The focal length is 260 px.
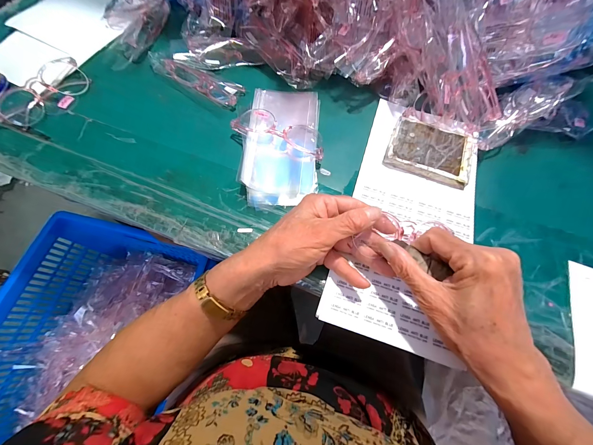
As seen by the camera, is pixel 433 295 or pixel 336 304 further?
pixel 336 304

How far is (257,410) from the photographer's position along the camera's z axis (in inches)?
9.44

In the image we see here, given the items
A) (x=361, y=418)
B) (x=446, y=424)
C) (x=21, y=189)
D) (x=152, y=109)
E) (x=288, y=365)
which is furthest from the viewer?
(x=21, y=189)

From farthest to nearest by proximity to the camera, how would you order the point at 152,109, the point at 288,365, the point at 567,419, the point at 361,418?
the point at 152,109 → the point at 288,365 → the point at 361,418 → the point at 567,419

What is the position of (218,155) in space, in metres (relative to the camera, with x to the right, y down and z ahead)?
(-0.102, -0.087, 0.336)

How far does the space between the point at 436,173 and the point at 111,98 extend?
1.465ft

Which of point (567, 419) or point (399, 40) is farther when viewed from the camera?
point (399, 40)

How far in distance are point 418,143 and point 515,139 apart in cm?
15.8

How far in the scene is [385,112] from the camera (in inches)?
13.94

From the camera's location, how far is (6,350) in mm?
644

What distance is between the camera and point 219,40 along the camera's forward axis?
0.380 m

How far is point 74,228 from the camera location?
75.8 centimetres

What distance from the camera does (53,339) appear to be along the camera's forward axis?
71.9cm

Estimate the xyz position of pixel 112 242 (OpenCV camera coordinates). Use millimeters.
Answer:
(-649, 70, 902)

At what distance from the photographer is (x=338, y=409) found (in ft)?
0.918

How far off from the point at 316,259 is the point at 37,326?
92.9 centimetres

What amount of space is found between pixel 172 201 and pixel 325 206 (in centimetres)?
18.7

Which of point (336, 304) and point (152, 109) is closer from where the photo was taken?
point (336, 304)

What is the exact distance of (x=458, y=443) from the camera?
62.4 cm

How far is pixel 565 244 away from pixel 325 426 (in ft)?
1.104

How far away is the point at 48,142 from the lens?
329 millimetres

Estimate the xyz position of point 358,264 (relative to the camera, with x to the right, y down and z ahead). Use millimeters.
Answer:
(65, 44, 267)

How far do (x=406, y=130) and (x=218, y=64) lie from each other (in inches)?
11.55
